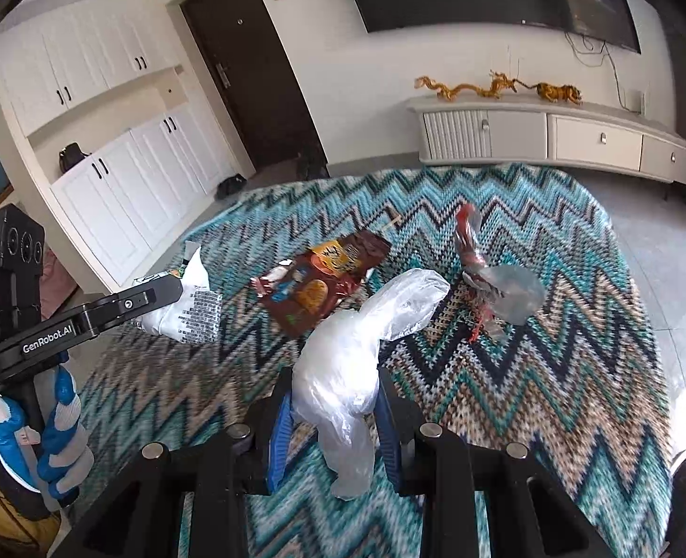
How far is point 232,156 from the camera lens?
7.636 ft

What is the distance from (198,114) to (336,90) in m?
1.351

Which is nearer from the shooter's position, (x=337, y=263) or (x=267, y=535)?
(x=267, y=535)

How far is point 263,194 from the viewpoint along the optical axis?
49.2 cm

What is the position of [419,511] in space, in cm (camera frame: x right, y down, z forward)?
(4.1, 11.8, 11.0)

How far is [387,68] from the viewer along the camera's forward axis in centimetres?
119.4

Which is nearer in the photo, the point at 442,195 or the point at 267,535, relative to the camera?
the point at 267,535

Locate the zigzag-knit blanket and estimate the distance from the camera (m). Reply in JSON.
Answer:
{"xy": [551, 399], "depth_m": 0.129}

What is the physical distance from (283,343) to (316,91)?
5.365 ft

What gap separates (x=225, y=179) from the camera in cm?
233.6

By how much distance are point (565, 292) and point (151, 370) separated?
0.393 m

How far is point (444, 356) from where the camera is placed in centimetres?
17.8

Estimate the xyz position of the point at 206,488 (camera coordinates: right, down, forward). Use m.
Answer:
(-0.030, 0.045, 0.046)

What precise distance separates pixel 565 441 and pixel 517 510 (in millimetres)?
119

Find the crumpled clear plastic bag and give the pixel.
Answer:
(352, 351)

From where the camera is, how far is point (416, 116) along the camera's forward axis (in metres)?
1.139

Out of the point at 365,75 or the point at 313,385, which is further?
the point at 365,75

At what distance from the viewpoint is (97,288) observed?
147.7cm

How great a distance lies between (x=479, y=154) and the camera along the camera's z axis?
1153 millimetres

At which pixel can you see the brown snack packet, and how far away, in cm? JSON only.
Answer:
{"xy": [324, 279], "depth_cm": 25.0}
